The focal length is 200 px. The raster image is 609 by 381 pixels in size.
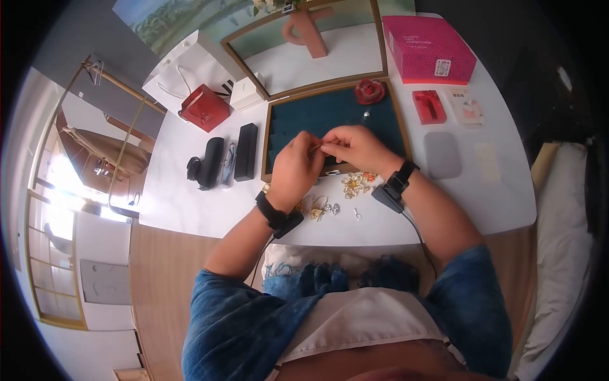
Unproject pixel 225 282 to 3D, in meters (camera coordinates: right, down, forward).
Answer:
(-0.135, 0.160, 0.292)

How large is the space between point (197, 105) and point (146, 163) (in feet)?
2.380

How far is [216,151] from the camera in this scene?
0.576 metres

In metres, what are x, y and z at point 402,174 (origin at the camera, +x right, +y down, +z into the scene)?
(0.170, -0.026, 0.305)

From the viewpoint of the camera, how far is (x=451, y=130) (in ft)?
1.094

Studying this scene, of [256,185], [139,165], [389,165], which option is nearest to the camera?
[389,165]

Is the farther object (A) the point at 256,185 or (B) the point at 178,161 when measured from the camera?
(B) the point at 178,161

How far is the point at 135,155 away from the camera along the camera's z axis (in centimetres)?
82.0

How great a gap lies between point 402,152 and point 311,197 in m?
0.224

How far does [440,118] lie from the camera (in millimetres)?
344

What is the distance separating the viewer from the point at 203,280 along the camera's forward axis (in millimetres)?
287

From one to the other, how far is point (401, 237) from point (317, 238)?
0.607 feet

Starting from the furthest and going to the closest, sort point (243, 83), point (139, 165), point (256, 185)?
point (139, 165), point (243, 83), point (256, 185)

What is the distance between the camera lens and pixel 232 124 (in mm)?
629

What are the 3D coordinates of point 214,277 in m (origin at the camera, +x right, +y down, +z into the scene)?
(-0.160, 0.156, 0.298)

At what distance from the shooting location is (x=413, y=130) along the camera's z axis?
0.390 metres

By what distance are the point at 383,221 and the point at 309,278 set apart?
0.664 ft

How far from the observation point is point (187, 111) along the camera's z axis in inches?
21.58

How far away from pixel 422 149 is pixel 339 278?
0.329m

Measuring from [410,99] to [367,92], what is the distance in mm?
118

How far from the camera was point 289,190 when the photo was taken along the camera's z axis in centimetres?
33.5

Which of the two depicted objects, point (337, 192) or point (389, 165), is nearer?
point (389, 165)

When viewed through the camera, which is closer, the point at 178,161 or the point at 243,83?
the point at 243,83
